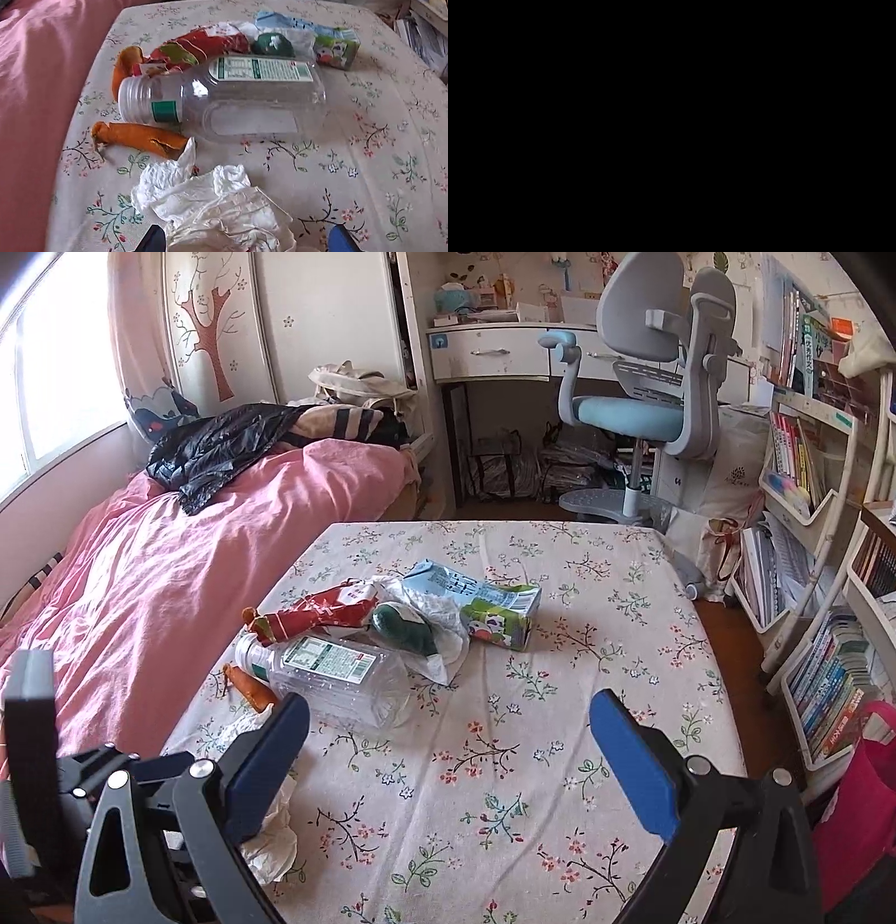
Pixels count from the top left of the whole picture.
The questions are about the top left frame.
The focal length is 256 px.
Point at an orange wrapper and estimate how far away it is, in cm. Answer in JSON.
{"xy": [138, 138], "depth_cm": 18.2}
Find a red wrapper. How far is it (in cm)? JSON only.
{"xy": [201, 46], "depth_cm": 17.4}
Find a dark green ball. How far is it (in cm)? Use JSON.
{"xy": [271, 46], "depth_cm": 21.5}
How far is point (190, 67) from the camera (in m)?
0.169
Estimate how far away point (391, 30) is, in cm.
38.2
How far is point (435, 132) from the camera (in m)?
0.237
